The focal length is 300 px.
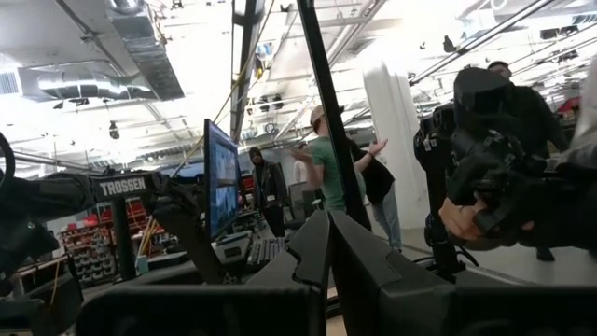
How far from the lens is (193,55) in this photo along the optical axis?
3.272 metres

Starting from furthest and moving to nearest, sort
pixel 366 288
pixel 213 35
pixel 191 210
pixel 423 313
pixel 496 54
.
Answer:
pixel 496 54 → pixel 213 35 → pixel 191 210 → pixel 366 288 → pixel 423 313

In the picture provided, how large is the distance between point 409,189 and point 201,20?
9.945 ft

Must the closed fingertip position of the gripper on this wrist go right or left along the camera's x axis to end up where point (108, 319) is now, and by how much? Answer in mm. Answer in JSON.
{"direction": "left", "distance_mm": 33}

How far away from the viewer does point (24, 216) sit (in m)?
0.330

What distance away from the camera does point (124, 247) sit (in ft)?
3.343

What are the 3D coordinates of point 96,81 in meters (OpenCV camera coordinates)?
(-2.172, -0.948, 3.170)

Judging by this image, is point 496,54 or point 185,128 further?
point 185,128

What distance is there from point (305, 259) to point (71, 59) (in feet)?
12.845

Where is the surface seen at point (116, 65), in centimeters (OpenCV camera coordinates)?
(-202.1, -114.9, 326.4)

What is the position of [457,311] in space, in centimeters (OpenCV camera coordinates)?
(1.8, 1.7, 3.5)

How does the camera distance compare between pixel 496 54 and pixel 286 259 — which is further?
pixel 496 54

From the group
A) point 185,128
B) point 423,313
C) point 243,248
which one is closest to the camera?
point 423,313

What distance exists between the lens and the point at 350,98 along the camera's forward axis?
460.2 cm

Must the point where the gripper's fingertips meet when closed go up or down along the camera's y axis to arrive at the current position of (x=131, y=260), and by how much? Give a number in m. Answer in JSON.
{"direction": "down", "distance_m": 0.292}

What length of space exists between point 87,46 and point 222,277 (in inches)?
128.98

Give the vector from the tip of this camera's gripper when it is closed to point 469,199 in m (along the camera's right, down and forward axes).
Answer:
(0.136, 0.005, 0.151)

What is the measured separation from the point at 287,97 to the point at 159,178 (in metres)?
4.546

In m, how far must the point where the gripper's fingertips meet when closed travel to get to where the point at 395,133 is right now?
3.957

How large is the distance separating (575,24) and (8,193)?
5.385m

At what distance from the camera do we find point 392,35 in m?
3.750

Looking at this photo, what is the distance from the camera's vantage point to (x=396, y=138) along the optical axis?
12.636 feet

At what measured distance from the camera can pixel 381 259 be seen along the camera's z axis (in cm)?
6.8

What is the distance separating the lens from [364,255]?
7.1 cm

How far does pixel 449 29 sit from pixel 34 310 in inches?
174.58

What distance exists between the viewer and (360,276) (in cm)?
6.8

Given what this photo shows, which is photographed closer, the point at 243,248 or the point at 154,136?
the point at 243,248
